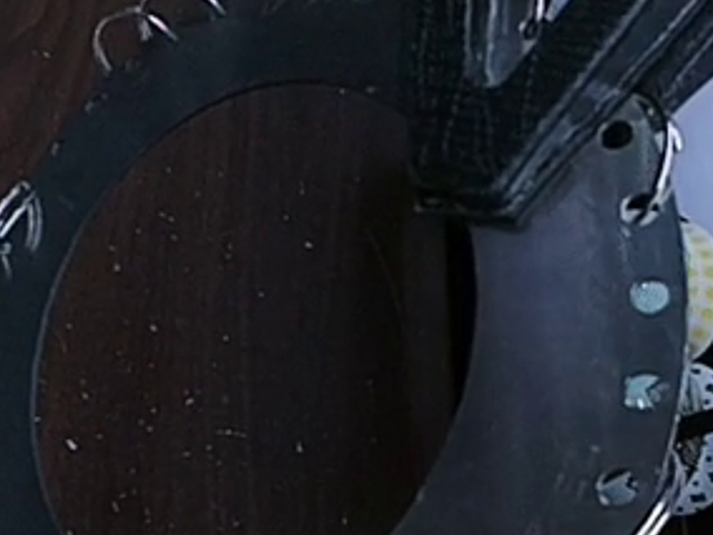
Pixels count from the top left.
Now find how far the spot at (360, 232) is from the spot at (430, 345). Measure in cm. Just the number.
8.6
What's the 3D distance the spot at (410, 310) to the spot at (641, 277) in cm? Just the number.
45.2
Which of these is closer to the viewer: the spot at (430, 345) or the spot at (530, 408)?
spot at (530, 408)
